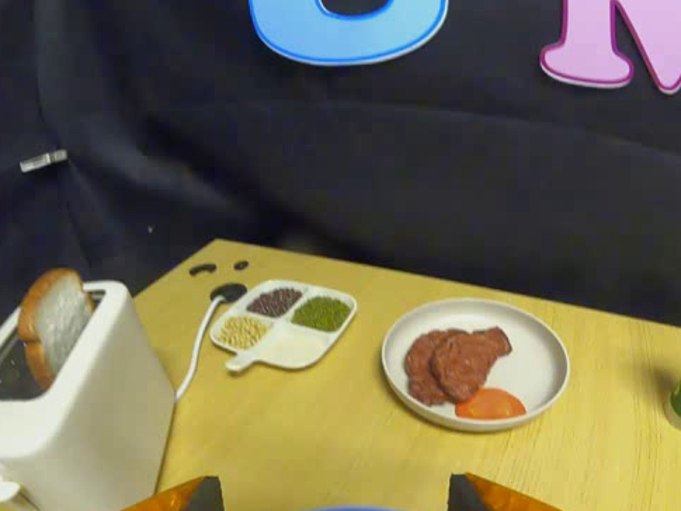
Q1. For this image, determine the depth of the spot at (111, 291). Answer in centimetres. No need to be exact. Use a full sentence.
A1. The camera sees the spot at (111, 291) at a depth of 36 cm.

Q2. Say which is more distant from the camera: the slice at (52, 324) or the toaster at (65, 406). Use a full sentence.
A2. In this photo, of the slice at (52, 324) and the toaster at (65, 406), the more distant one is the slice.

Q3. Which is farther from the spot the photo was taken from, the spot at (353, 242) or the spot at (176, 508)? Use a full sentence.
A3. From the camera's viewpoint, the farther of the spot at (353, 242) and the spot at (176, 508) is the spot at (353, 242).

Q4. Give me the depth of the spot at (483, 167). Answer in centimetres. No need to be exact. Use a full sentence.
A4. Along the camera's viewing axis, the spot at (483, 167) is 58 cm out.

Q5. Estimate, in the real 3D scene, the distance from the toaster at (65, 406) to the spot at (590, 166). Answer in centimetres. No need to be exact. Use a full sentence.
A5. In the real scene, the toaster at (65, 406) and the spot at (590, 166) are separated by 61 cm, point to point.

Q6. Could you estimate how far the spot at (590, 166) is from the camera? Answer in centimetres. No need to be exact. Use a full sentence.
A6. The camera sees the spot at (590, 166) at a depth of 52 cm.

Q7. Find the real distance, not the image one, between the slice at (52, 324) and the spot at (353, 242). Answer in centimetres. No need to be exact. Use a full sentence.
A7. A straight line from the slice at (52, 324) to the spot at (353, 242) would be 50 cm long.

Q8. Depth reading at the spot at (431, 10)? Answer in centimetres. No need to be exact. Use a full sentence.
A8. The spot at (431, 10) appears at a camera distance of 50 cm.

